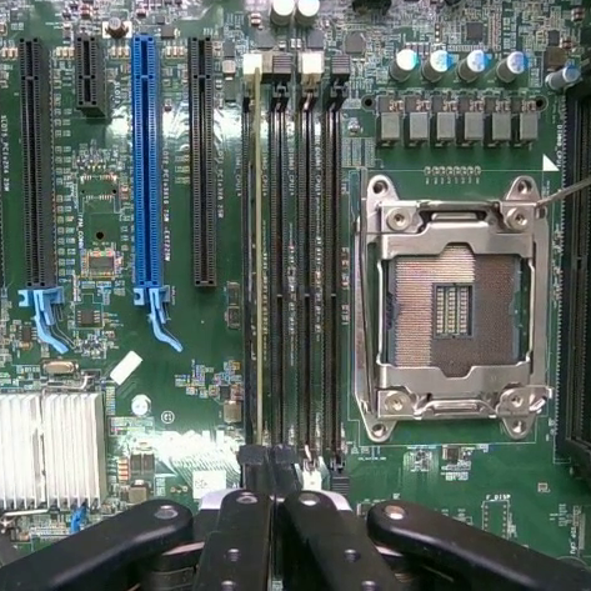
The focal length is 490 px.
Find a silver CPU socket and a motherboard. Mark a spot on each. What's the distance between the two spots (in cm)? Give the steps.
Silver CPU socket: at (454, 275), depth ~ 18.7 cm
Motherboard: at (250, 216), depth ~ 18.6 cm
Offset across the image ~ 8.1 cm
Depth offset = 18.7 - 18.6 = 0.1 cm
Total distance = sqrt(offset across the image**2 + depth offset**2) = sqrt(8.1**2 + 0.1**2) = 8.1 cm
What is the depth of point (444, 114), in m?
0.18
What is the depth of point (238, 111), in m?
0.18
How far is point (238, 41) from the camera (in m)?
0.18
